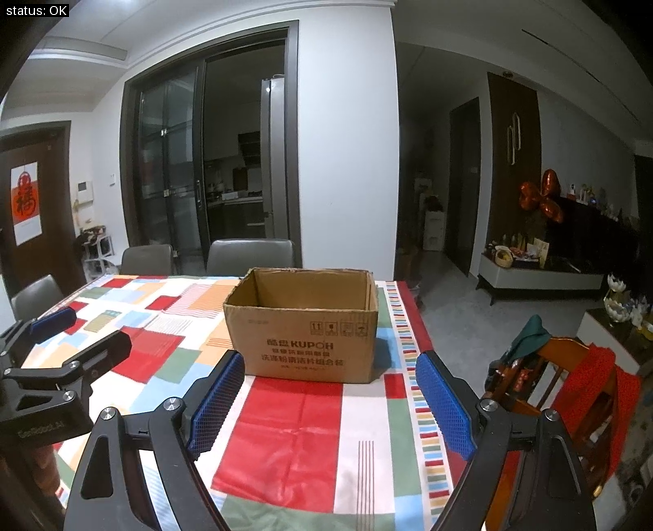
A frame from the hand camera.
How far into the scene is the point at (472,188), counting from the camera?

2.44 m.

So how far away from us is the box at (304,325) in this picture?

0.36 m.

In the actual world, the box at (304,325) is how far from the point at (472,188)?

2.91 m.

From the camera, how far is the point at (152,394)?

0.34 m.

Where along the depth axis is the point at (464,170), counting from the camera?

2.63 m.

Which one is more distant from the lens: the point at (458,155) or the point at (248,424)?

The point at (458,155).

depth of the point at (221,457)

0.26 m.

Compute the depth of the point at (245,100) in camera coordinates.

2.84 m.

